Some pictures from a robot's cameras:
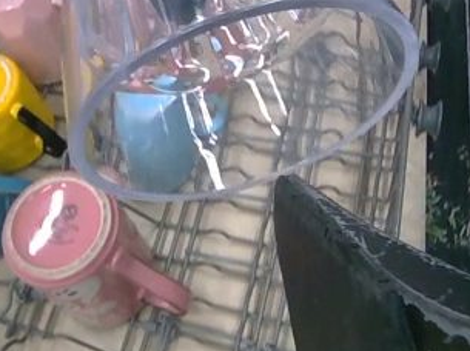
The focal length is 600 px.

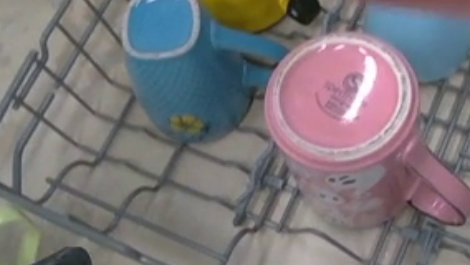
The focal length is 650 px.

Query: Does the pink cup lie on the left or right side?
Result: right
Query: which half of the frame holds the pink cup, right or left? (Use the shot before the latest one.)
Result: left
